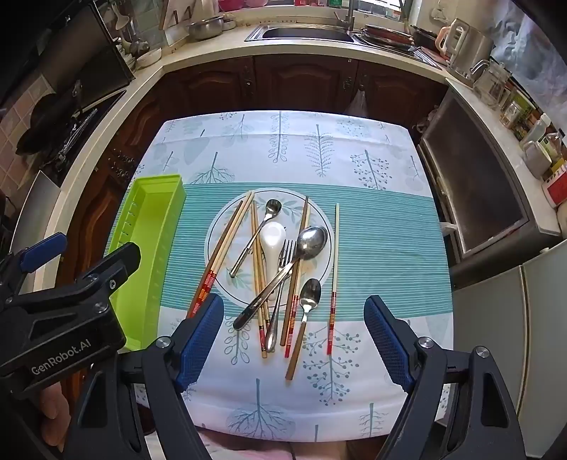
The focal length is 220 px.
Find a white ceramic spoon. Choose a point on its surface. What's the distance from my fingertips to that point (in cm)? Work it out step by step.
Where the fingertips would meet: at (294, 302), depth ≈ 12.9 cm
White ceramic spoon: at (272, 241), depth ≈ 31.8 cm
Forward = object depth - fingertip depth = 31.8 - 12.9 = 18.9 cm
Right of the fingertips ≈ -3.1 cm
Down from the fingertips ≈ -3.9 cm
Distance = √(forward² + right² + down²) = √(18.9² + (-3.1)² + (-3.9)²) = 19.5 cm
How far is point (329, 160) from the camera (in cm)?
40.4
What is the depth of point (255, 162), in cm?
40.0
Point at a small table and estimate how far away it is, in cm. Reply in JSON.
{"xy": [390, 159], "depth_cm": 41.4}
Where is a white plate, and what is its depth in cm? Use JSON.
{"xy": [321, 221], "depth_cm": 35.2}
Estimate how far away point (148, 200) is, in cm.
36.2
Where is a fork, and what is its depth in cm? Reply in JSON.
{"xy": [285, 258], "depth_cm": 32.4}
